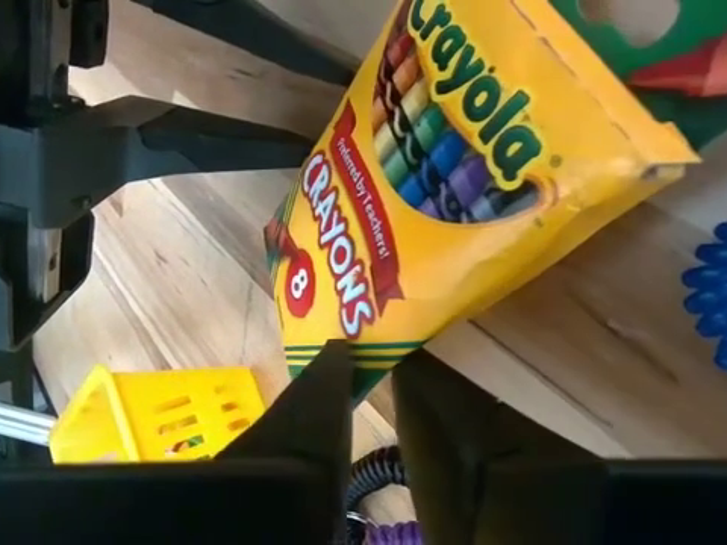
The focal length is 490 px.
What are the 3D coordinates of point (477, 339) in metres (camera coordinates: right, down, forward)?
(0.029, 0.017, 0.126)

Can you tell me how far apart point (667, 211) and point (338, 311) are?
6.6cm

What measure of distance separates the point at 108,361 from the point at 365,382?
11.44 inches

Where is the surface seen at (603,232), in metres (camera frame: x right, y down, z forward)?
(0.048, -0.008, 0.103)

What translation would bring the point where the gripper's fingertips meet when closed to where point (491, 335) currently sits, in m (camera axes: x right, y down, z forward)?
(0.028, -0.003, 0.014)

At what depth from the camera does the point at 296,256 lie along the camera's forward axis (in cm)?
11.9

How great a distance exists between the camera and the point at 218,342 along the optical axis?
21.9 centimetres

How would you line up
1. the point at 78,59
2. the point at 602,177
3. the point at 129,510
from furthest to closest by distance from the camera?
the point at 78,59 > the point at 602,177 > the point at 129,510

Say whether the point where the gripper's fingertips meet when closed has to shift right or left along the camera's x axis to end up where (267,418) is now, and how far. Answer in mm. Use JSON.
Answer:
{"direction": "left", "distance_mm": 17}

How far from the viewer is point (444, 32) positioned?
0.087 m

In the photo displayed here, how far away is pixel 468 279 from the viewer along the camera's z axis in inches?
3.30

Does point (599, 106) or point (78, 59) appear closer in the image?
point (599, 106)

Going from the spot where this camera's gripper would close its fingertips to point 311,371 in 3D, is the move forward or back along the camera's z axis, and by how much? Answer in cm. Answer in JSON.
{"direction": "back", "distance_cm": 2.4}

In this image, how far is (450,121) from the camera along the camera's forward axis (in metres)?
0.086

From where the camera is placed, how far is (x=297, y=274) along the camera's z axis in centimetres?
11.8

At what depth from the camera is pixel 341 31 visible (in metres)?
0.144

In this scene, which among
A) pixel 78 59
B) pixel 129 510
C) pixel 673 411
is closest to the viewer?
pixel 129 510

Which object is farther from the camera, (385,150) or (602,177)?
(385,150)

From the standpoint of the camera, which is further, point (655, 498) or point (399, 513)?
point (399, 513)

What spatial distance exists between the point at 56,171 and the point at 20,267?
3.7 cm

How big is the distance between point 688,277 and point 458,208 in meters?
0.042

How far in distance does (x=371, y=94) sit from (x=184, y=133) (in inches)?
2.52

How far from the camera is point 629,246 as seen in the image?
100 mm

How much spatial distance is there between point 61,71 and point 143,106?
2.4 cm

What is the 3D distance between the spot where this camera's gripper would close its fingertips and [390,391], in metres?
0.045

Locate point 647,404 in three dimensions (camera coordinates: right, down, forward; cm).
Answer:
(5.6, 2.6, 10.1)

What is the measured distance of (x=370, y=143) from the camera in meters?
0.103
